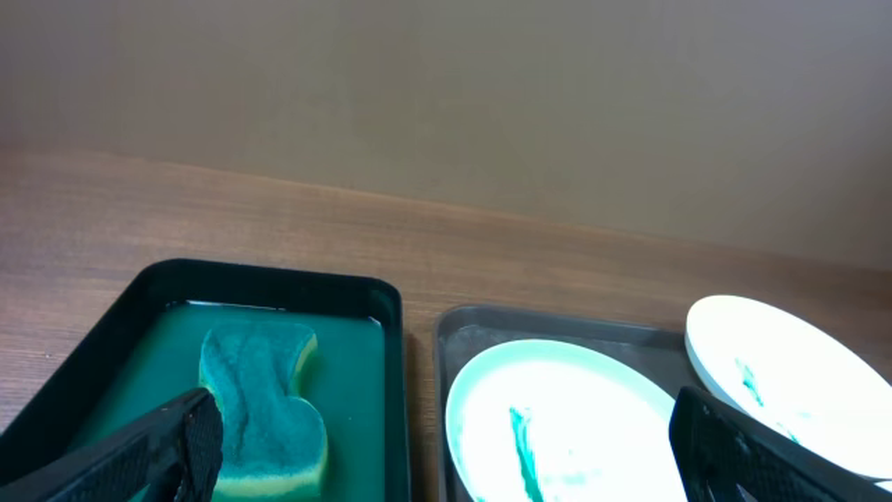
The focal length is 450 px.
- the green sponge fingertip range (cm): 22.2
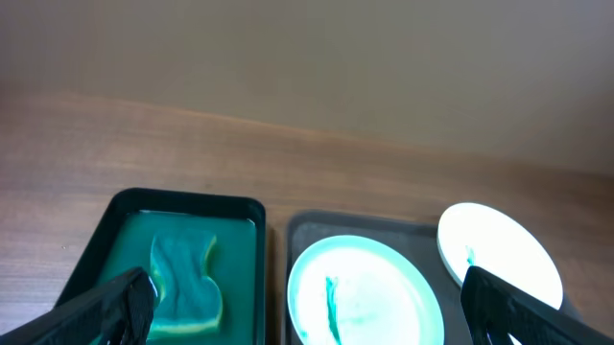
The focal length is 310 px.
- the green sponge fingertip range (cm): 25.2
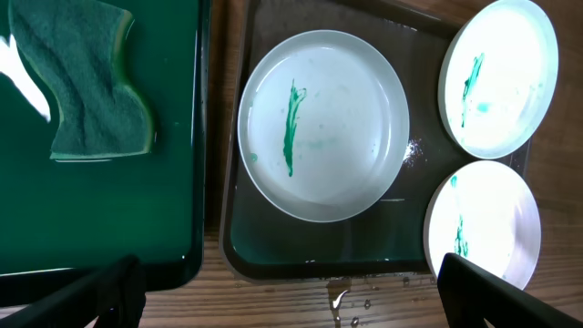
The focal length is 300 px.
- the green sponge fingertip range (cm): 22.3
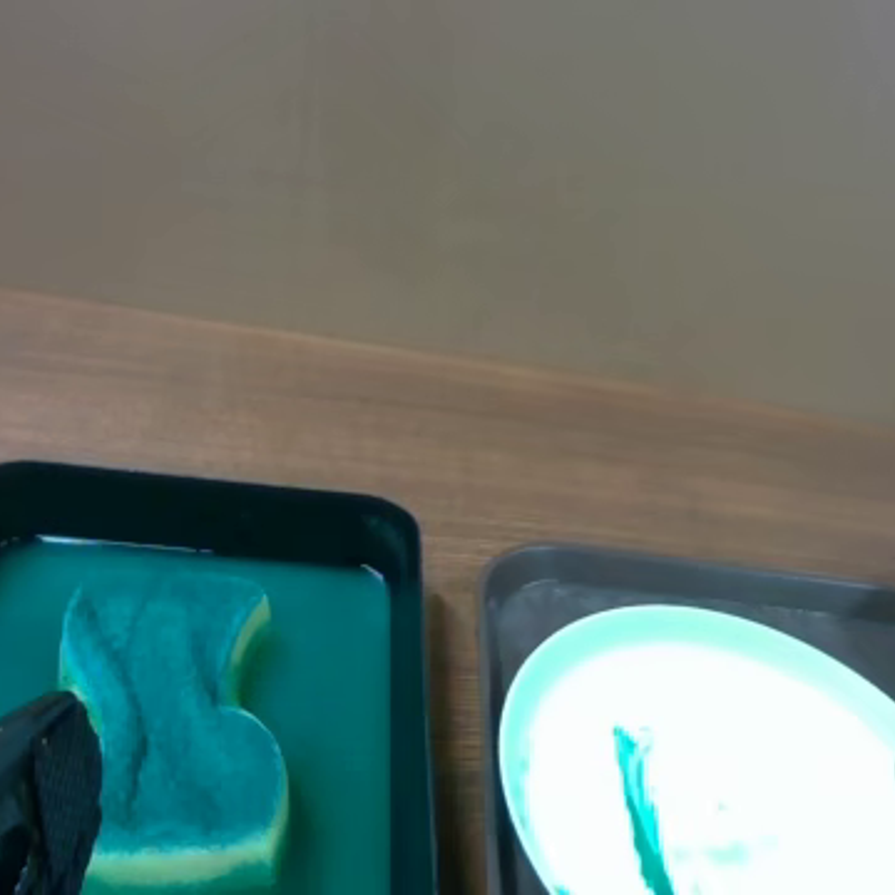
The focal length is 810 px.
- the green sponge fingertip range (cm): 22.1
